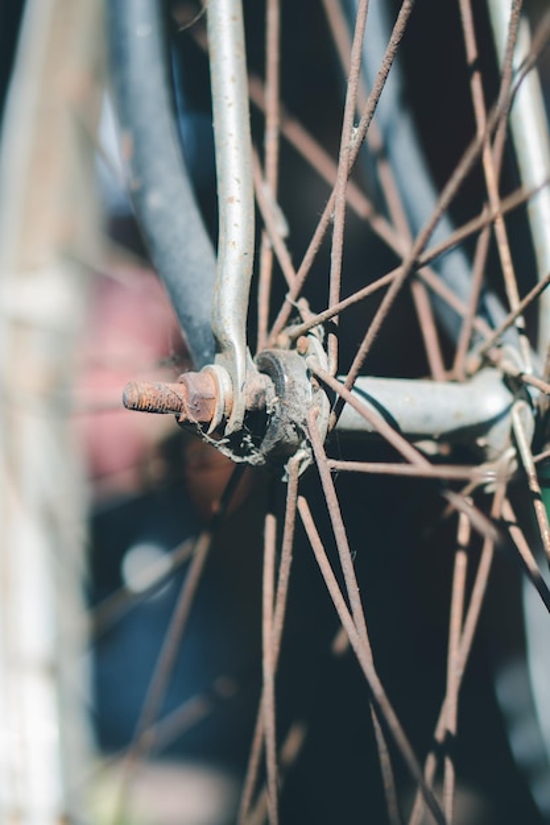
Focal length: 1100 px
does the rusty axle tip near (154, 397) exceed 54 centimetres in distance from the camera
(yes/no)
no
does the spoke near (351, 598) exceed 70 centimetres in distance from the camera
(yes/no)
no
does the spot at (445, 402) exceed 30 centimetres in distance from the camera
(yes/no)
yes
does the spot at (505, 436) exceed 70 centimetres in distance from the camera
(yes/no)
no
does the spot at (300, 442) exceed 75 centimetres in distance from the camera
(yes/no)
no
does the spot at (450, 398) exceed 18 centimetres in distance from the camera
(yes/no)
yes
